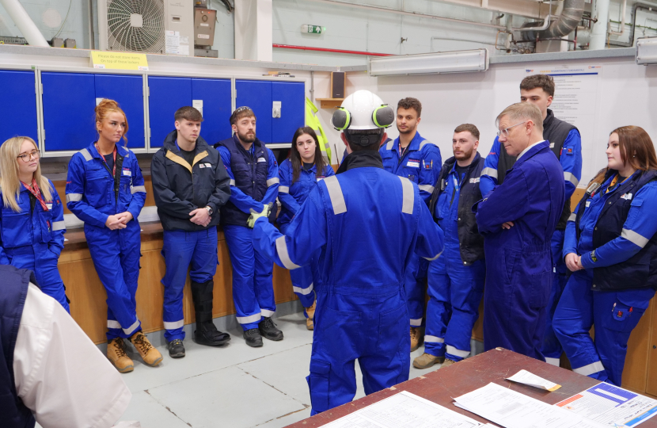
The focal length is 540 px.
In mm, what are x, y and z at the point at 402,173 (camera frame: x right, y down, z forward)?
(566, -306, 4145)

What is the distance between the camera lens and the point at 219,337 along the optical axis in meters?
4.16

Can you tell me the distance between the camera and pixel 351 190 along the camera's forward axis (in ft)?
6.96

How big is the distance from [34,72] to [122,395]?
319cm

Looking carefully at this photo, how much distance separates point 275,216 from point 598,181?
7.77 feet

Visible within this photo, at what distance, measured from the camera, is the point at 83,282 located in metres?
3.76

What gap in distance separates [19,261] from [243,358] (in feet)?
5.33

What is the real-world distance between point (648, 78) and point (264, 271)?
3.07 m

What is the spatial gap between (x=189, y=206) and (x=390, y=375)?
214 centimetres

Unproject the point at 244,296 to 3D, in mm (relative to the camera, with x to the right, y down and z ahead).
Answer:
(-662, 644, 4258)

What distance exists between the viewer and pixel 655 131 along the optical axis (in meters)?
3.64

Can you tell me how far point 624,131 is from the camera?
301 cm

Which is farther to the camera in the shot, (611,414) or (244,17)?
(244,17)

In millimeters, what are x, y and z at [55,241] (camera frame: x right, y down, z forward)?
(-1649, 165, 3277)

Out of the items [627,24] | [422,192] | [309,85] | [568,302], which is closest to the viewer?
[568,302]

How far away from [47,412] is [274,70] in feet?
15.0

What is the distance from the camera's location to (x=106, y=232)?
141 inches

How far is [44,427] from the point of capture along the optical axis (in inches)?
43.1

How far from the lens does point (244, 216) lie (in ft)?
13.7

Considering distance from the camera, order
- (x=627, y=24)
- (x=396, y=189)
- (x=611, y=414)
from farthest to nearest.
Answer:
(x=627, y=24)
(x=396, y=189)
(x=611, y=414)

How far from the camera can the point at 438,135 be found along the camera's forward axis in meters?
5.11

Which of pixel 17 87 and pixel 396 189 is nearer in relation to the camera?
pixel 396 189
